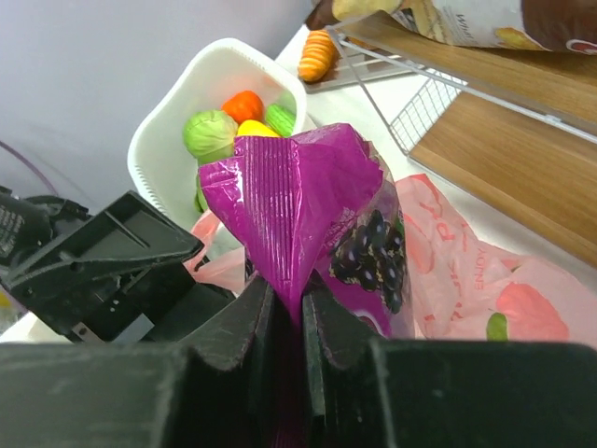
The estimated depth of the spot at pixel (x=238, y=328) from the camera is 8.6 cm.
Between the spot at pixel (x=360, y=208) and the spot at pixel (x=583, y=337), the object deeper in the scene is the spot at pixel (x=583, y=337).
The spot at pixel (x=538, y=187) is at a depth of 46.8 cm.
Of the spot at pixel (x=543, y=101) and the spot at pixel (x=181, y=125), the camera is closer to the spot at pixel (x=543, y=101).
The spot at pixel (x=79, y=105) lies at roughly 72.0 cm from the camera.
